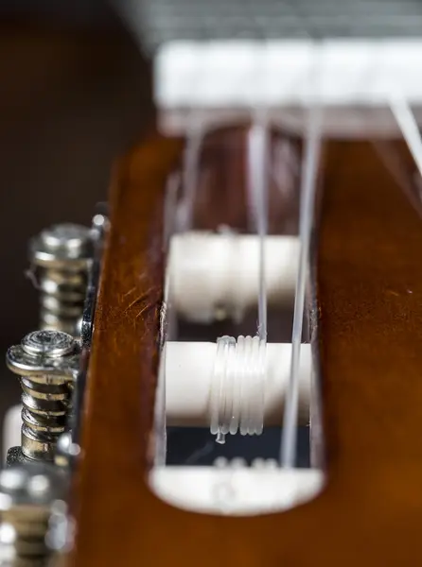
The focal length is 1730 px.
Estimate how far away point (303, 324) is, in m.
0.21
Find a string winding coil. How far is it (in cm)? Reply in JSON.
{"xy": [236, 386], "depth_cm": 20.3}
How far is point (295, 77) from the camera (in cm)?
31.8
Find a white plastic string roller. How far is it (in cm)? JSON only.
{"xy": [229, 273], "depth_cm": 23.3}
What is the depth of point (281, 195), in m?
0.26
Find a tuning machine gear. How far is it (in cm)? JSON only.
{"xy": [43, 389], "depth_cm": 20.4}
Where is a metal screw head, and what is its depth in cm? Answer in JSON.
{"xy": [62, 247], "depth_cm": 23.9}
